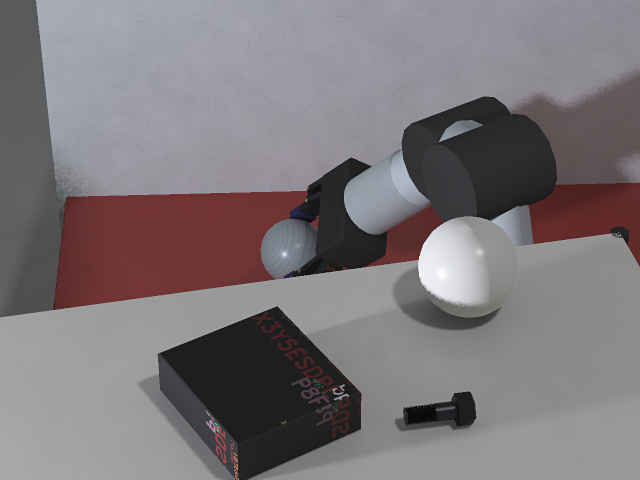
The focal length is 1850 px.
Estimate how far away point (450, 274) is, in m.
1.013
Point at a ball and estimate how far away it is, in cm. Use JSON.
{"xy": [288, 247], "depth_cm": 185.3}
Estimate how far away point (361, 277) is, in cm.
107.7
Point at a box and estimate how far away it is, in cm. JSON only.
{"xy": [259, 393], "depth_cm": 95.7}
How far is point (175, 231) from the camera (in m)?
2.126
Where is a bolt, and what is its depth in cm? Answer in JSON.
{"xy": [444, 411], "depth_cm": 97.0}
